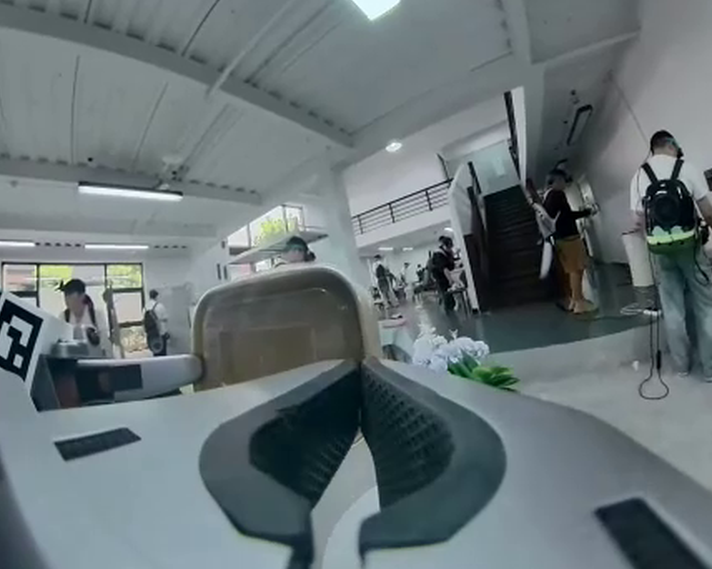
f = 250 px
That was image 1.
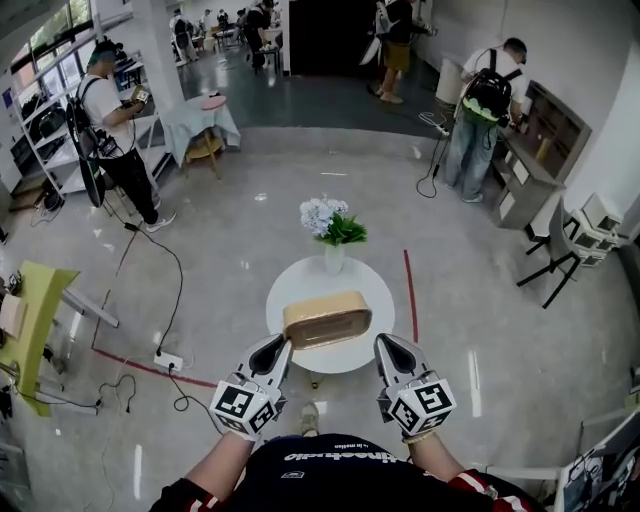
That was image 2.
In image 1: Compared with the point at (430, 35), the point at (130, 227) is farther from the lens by 2.3 m.
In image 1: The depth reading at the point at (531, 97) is 1.9 m.
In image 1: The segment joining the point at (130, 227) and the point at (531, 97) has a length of 6.3 m.
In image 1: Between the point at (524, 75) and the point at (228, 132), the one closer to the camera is the point at (524, 75).
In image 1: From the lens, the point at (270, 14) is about 1.0 m away.
